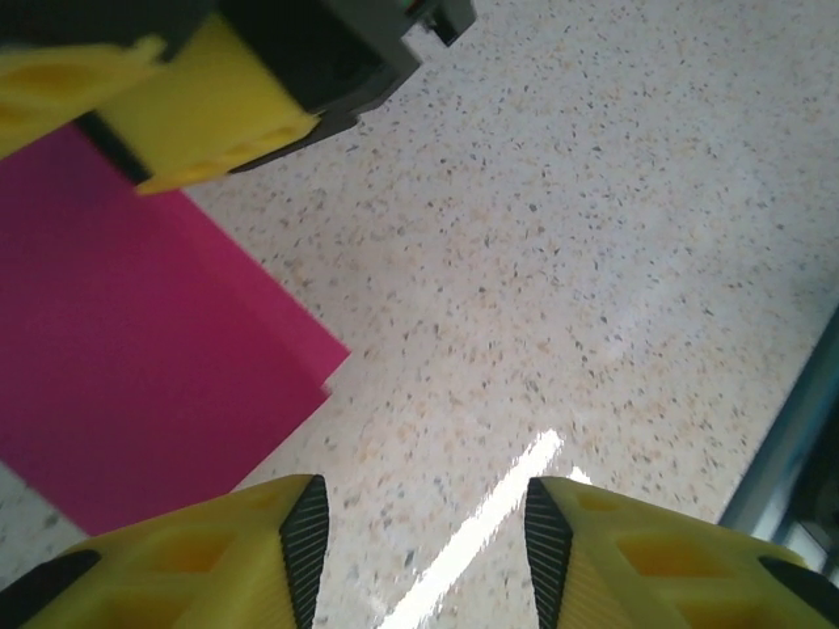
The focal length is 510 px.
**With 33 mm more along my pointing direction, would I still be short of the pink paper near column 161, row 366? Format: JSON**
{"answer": true}

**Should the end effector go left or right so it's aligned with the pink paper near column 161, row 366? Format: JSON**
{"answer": "left"}

